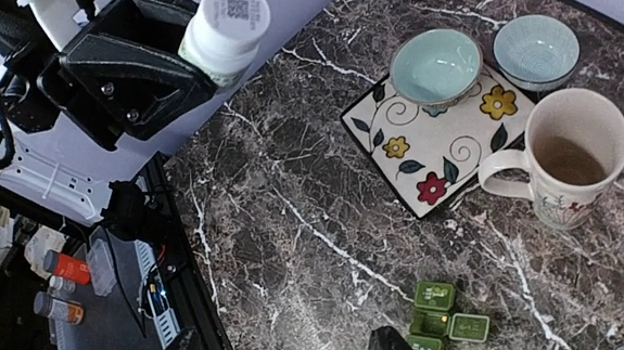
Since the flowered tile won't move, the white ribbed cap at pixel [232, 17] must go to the right in the image to meet it.
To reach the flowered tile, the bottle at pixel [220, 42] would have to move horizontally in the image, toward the right.
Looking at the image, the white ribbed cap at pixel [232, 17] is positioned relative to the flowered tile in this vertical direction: up.
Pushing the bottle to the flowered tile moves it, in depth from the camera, farther
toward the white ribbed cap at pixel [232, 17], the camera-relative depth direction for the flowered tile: closer
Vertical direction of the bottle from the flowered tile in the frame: up
